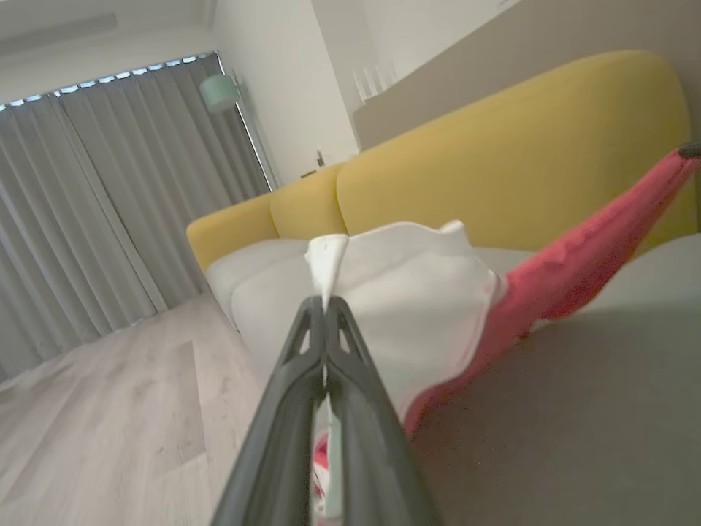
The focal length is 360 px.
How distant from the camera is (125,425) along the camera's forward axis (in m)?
1.30

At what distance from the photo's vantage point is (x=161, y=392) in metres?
1.49

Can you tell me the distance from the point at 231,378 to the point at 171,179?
2.43 meters

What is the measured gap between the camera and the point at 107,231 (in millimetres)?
2943

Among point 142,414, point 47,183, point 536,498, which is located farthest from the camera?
point 47,183

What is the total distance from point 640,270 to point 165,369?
1904 mm

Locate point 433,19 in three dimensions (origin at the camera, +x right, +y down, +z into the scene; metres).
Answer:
(0.340, -1.007, 1.519)

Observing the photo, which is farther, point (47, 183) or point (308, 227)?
point (47, 183)

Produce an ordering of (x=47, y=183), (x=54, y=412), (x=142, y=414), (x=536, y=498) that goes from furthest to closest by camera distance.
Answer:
(x=47, y=183) → (x=54, y=412) → (x=142, y=414) → (x=536, y=498)

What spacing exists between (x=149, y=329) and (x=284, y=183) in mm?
1634

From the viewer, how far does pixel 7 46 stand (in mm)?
2386

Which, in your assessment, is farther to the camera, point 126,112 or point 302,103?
point 126,112

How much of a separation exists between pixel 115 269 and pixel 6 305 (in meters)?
0.89

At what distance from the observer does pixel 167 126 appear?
3127 millimetres

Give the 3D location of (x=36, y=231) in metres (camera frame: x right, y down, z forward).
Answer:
(-2.615, -0.267, 2.727)

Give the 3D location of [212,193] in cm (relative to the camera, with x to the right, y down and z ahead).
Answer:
(-131.7, -66.7, 332.6)

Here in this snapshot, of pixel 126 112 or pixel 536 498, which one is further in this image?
pixel 126 112

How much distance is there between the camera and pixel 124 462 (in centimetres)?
107.2

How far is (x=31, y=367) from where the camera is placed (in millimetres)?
2733

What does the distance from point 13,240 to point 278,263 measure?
2.75 m

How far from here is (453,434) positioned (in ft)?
1.07

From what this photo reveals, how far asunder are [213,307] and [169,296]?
870mm

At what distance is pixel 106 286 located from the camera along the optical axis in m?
2.97
